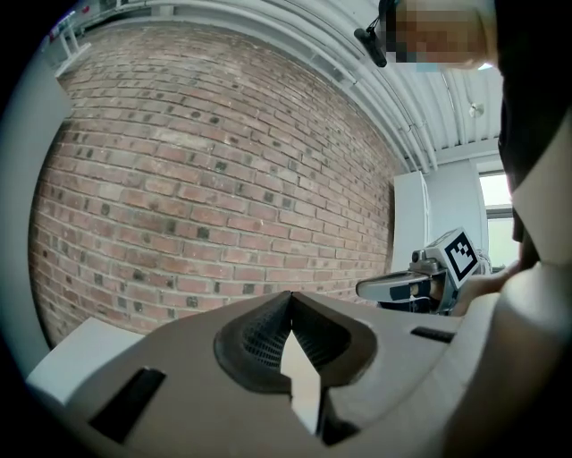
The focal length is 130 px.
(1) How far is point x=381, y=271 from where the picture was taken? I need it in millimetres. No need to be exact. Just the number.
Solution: 1003
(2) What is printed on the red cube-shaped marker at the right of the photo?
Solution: The cube is white, with a black-and-white square pattern.
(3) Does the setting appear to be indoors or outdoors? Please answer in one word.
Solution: Indoors
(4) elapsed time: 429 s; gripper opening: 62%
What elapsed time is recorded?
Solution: 429 s
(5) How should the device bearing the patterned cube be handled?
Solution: Hold it steadily and keep the pattern uncovered.
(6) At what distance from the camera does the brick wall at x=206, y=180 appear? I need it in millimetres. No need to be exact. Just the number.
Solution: 399
